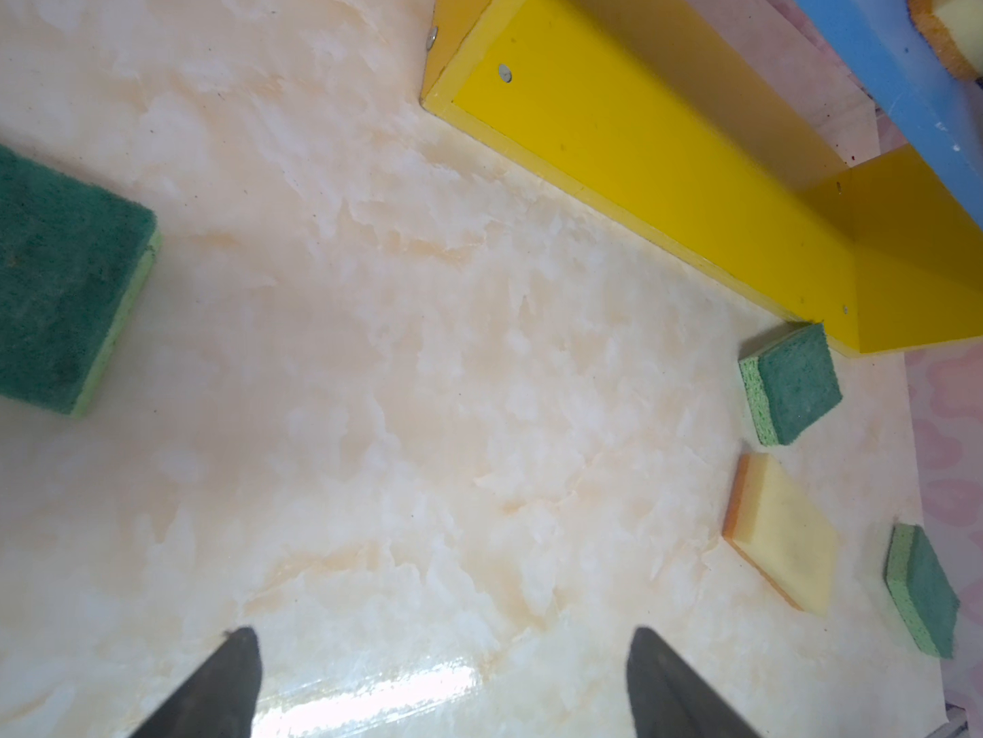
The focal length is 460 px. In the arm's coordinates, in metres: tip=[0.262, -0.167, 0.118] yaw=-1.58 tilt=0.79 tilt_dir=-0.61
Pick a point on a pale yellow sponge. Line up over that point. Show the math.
Pale yellow sponge: at (780, 531)
Where the gripper would land: (301, 566)
Error right in the image ≈ 0.341 m
Error up in the image ≈ -0.004 m
Image right, in the arm's axes = (cos(yaw), sin(yaw)) = (cos(-1.58), sin(-1.58)) = (-0.009, -1.000)
Image up, in the arm's axes = (-sin(yaw), cos(yaw)) = (1.000, -0.009)
Move = error right × image right + error up × image up = 0.341 × (-0.009, -1.000) + (-0.004) × (1.000, -0.009) = (-0.007, -0.341) m
Target = tip + move = (0.262, -0.167) + (-0.007, -0.341) = (0.255, -0.508) m
Length of the move = √((-0.007)² + (-0.341)²) = 0.341 m
Lined up before the move (within 0.02 m)? 0.341 ≥ 0.02, so no
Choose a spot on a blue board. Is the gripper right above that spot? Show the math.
Blue board: at (953, 123)
Where the gripper would land: (301, 566)
Error right in the image ≈ 0.258 m
Error up in the image ≈ 0.187 m
Image right, in the arm's axes = (cos(yaw), sin(yaw)) = (cos(-1.58), sin(-1.58)) = (-0.009, -1.000)
Image up, in the arm's axes = (-sin(yaw), cos(yaw)) = (1.000, -0.009)
Move = error right × image right + error up × image up = 0.258 × (-0.009, -1.000) + 0.187 × (1.000, -0.009) = (0.185, -0.260) m
Target = tip + move = (0.262, -0.167) + (0.185, -0.260) = (0.447, -0.427) m
Length of the move = √(0.185² + (-0.260)²) = 0.319 m
Lined up (within 0.02 m)? 0.319 ≥ 0.02, so no
